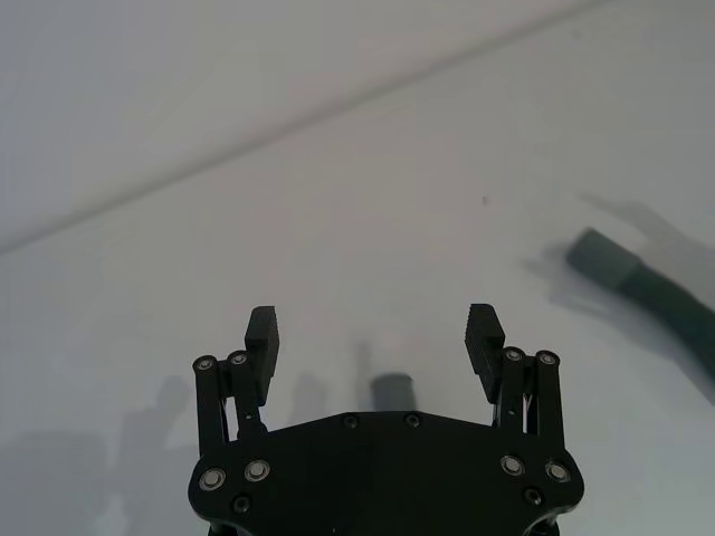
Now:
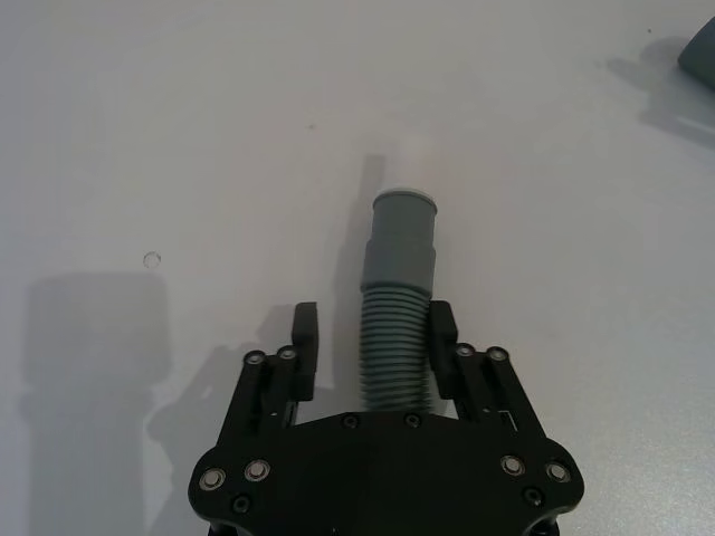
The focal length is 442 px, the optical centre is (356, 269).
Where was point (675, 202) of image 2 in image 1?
[582, 359]
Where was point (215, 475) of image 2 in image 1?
on the gripper
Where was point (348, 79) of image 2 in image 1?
[346, 293]
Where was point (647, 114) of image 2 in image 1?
[554, 295]
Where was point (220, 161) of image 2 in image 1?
hidden
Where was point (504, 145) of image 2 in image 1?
[458, 330]
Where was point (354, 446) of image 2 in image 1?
on the gripper
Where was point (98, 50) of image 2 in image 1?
[174, 287]
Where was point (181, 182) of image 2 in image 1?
hidden
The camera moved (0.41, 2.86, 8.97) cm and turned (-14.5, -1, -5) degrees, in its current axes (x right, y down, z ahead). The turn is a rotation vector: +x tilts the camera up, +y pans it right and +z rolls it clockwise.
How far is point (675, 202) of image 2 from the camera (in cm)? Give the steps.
Match in image 1: (582, 359)
Lens distortion: small
Without the rotation = (582, 359) rotated by (14.5, 1, 5) degrees = (582, 266)
Parallax in x = 582 - 675 = -93 px
Pixels from centre = 582 - 356 = 226 px
Depth = (focal length × move right - pixels from centre × move ahead) / parallax = (442 × 0.41 - 226 × 8.97) / (-93) = (181.22 - 2027.22) / (-93) = -1846 / (-93) = 19.8 cm
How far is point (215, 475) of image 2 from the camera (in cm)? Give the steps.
Match in image 1: it moves with the camera, so can't triangulate
Depth by eye ≈ 9.9 cm
